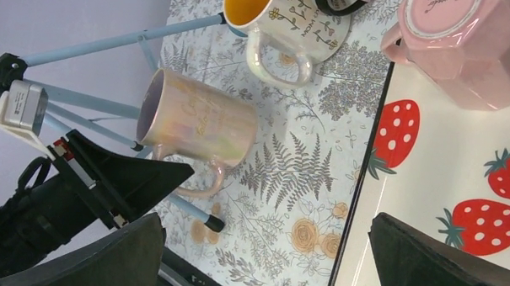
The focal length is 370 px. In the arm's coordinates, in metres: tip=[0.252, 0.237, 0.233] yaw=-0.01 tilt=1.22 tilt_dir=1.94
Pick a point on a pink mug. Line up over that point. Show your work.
Pink mug: at (464, 28)
Spot straight below the gripper: (461, 232)
Offset right in the picture ≈ 0.051 m
Offset up in the picture ≈ 0.116 m
Picture right, in the arm's axes = (cos(yaw), sin(yaw)) = (cos(-0.01), sin(-0.01)) = (1.000, -0.010)
Picture up, in the arm's axes = (-sin(yaw), cos(yaw)) = (0.010, 1.000)
Move = offset right × picture right + offset up × picture up = 0.051 × (1.000, -0.010) + 0.116 × (0.010, 1.000) = (0.052, 0.115) m
New position = tip + move = (0.252, 0.237) + (0.052, 0.115) = (0.304, 0.352) m
Distance to move = √(0.052² + 0.115²) = 0.126 m
Lined up already (within 0.02 m)? 0.126 ≥ 0.02, so no
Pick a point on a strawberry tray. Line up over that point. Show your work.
Strawberry tray: at (496, 179)
Spot straight below the gripper: (461, 232)
Offset right in the picture ≈ 0.032 m
Offset up in the picture ≈ 0.040 m
Picture right, in the arm's axes = (cos(yaw), sin(yaw)) = (cos(-0.01), sin(-0.01)) = (1.000, -0.010)
Picture up, in the arm's axes = (-sin(yaw), cos(yaw)) = (0.010, 1.000)
Move = offset right × picture right + offset up × picture up = 0.032 × (1.000, -0.010) + 0.040 × (0.010, 1.000) = (0.032, 0.040) m
New position = tip + move = (0.252, 0.237) + (0.032, 0.040) = (0.284, 0.277) m
Distance to move = √(0.032² + 0.040²) = 0.051 m
Lined up already (within 0.02 m)? 0.051 ≥ 0.02, so no
